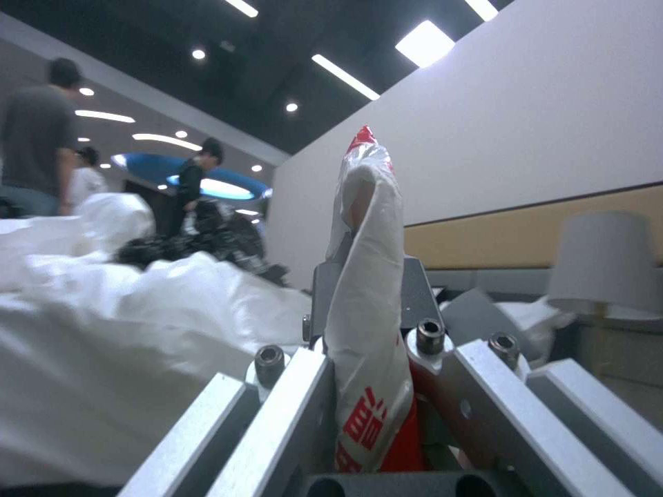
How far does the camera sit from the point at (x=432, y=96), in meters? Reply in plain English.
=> I'd say 2.41 metres.
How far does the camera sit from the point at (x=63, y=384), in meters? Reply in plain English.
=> I'd say 0.52 metres.
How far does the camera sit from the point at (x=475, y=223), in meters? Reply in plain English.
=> I'd say 1.84 metres.
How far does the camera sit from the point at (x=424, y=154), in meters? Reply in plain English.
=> I'd say 2.37 metres.
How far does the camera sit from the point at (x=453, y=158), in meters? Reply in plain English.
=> I'd say 2.12 metres.
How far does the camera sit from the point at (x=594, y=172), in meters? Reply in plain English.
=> I'd say 1.40 metres.
